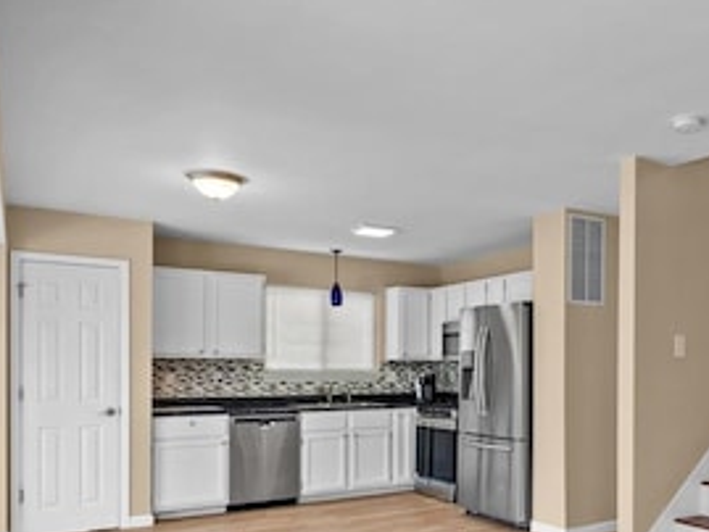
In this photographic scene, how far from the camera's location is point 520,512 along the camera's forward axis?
17.0 ft

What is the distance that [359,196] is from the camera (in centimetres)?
515

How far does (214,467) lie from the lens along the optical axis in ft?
21.0

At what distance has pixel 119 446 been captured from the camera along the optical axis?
6013 mm

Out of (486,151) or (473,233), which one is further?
(473,233)

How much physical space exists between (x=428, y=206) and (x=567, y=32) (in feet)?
9.43

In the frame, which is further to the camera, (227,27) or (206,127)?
(206,127)

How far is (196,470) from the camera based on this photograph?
6348 millimetres

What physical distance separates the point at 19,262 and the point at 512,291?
11.9 feet

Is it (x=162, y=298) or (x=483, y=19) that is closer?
(x=483, y=19)

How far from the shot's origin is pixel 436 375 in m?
7.86

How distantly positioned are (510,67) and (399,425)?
194 inches

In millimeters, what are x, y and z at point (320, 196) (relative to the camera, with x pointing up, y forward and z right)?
(442, 5230, -177)

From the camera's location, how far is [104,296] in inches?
241

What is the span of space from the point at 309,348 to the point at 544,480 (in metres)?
3.29

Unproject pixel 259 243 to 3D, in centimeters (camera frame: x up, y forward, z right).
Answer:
(16, 732, -81)

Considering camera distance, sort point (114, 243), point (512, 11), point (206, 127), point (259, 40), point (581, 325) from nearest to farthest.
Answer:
point (512, 11) → point (259, 40) → point (206, 127) → point (581, 325) → point (114, 243)

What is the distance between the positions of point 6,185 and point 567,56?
3.89m

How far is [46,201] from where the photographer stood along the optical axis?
5777 mm

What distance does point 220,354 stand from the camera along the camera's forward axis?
6901mm

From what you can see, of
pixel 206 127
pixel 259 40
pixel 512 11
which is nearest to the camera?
pixel 512 11

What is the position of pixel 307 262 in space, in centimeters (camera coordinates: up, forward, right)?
(0, 769, -40)

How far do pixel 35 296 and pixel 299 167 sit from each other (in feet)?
8.24
